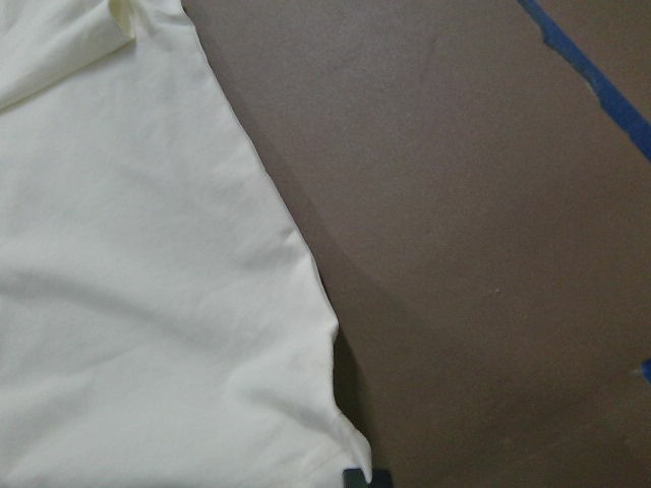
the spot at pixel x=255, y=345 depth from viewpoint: 22 cm
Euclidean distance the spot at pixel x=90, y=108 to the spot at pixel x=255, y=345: 17 cm
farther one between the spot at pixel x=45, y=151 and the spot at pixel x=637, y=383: the spot at pixel x=45, y=151
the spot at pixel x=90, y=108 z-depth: 28 cm
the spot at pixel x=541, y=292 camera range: 20 cm
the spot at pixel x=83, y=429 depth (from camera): 23 cm
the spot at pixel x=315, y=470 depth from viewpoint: 19 cm
